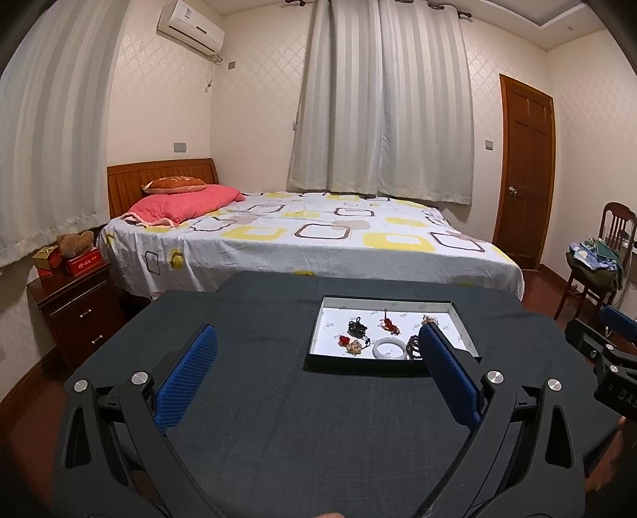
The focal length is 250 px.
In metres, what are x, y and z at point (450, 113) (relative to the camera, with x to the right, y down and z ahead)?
(1.160, -1.263, 1.659)

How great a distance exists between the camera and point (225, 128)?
81.70 inches

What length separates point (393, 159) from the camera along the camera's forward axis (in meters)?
1.887

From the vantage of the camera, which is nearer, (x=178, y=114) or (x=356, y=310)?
(x=356, y=310)

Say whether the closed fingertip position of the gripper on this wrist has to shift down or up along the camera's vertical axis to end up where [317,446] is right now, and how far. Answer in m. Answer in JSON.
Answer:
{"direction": "down", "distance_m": 0.219}

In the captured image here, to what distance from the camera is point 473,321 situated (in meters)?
0.510

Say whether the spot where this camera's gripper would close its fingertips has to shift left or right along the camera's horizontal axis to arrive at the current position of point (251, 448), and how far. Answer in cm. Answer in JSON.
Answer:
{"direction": "left", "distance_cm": 9.1}

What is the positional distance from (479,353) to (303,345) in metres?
0.371

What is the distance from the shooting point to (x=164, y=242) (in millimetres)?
919

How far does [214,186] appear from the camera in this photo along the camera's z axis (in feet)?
5.451

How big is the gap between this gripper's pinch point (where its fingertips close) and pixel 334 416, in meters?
0.268

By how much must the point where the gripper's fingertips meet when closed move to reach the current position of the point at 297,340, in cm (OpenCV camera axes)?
(-4.4, 13.2, 34.4)

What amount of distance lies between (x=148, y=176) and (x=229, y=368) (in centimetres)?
163.8

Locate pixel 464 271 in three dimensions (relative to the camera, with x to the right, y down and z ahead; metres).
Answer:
(0.498, 0.049, 0.738)

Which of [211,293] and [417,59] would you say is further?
[417,59]

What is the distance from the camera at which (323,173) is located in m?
2.067

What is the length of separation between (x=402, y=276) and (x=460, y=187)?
163.5 cm

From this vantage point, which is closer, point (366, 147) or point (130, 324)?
point (130, 324)

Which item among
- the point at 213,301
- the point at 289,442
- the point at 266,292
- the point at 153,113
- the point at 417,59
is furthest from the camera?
the point at 417,59

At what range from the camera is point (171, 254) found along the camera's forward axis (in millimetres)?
910

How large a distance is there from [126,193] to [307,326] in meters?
1.486

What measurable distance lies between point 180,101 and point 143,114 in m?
0.464

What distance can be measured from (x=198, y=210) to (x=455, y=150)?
6.807 feet

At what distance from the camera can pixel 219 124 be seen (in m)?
2.067

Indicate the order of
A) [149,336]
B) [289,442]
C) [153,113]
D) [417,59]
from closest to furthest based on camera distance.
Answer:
[289,442]
[149,336]
[153,113]
[417,59]

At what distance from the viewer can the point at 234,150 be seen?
7.058ft

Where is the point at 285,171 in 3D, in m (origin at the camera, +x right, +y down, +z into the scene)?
(-0.311, -0.798, 2.164)
